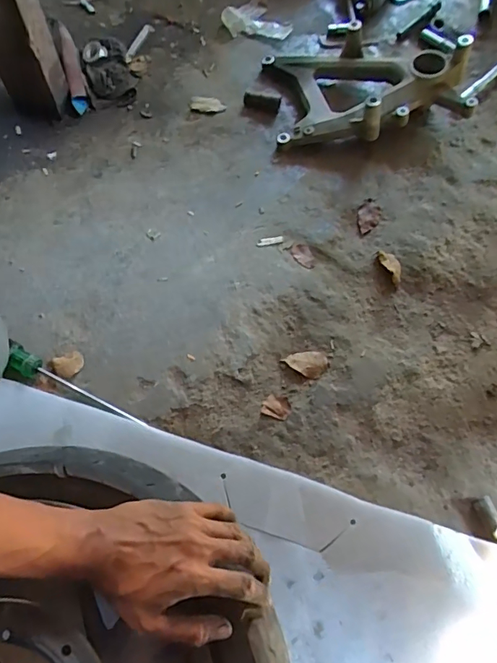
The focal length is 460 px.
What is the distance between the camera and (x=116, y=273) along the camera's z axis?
68.5 centimetres

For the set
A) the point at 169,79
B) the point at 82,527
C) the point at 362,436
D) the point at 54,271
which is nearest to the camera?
the point at 82,527

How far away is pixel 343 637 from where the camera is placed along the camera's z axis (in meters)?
0.504

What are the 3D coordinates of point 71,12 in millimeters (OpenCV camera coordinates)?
(-365, -656, 952)

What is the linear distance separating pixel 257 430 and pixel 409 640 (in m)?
0.279

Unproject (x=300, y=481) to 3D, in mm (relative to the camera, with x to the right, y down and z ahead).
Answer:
(62, 180, 554)

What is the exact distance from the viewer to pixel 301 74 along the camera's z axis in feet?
2.660

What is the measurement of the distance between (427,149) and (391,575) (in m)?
0.663

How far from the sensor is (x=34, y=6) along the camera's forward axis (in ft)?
2.166

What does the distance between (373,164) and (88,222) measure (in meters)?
0.484

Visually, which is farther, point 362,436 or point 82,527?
point 362,436

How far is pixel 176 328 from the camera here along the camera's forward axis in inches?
25.46

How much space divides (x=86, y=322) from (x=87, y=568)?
359 mm

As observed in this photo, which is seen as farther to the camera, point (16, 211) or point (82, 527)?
point (16, 211)

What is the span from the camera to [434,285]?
27.99 inches

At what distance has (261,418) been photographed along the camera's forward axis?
0.604 metres

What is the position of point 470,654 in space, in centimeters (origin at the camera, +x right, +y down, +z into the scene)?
(23.8, 34.6, 49.5)

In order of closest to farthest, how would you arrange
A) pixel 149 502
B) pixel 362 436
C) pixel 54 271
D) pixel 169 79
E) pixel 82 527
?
pixel 82 527 → pixel 149 502 → pixel 362 436 → pixel 54 271 → pixel 169 79

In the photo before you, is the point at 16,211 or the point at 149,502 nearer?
the point at 149,502

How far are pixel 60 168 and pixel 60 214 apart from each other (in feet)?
0.336

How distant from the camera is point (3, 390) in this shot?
0.595 metres

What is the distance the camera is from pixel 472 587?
510 mm

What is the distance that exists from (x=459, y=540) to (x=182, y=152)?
2.271ft
